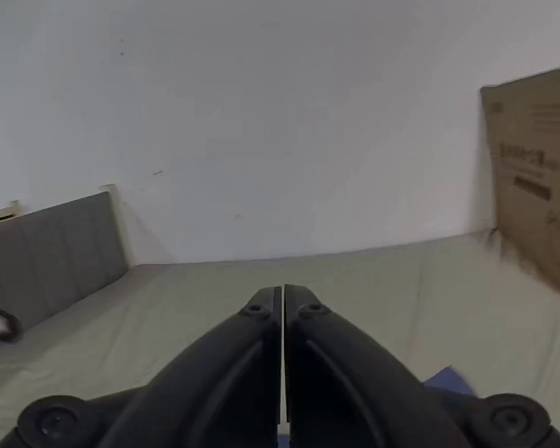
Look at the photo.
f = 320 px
### Check whether the distance from the camera to pixel 83,320 is below 43 cm.
A) No B) Yes
A

### Pixel 143,359 is how far from pixel 277,217?
A) 69 cm B) 140 cm C) 34 cm
A

### camera to pixel 143,359 distance pls
A) 69 cm B) 16 cm C) 33 cm
A

### In this photo, does pixel 534,87 lie less than 100 cm from the point the shot was taken from?
A) Yes B) No
A

### What distance is pixel 277,217 from the camera at?
A) 67 cm B) 38 cm C) 119 cm D) 212 cm
C

### Depth reading at pixel 481,86?
A) 88 cm B) 427 cm C) 194 cm
A

### Depth reading at pixel 277,179?
A) 543 cm B) 115 cm C) 250 cm D) 1183 cm
B

### How far into the scene is pixel 158,256, counting from the camera?
A) 138 cm B) 97 cm C) 196 cm D) 69 cm
A

